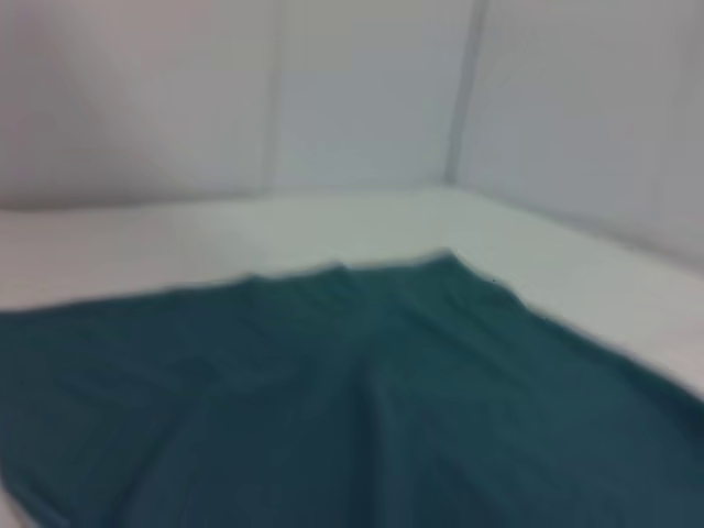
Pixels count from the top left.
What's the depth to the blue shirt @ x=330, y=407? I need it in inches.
18.7

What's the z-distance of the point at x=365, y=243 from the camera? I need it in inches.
33.0

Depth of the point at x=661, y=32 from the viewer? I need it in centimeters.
88.5

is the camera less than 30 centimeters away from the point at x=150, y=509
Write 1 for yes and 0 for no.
0

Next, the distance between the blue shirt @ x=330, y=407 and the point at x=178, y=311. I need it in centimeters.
19.5

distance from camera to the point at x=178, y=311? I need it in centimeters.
59.9

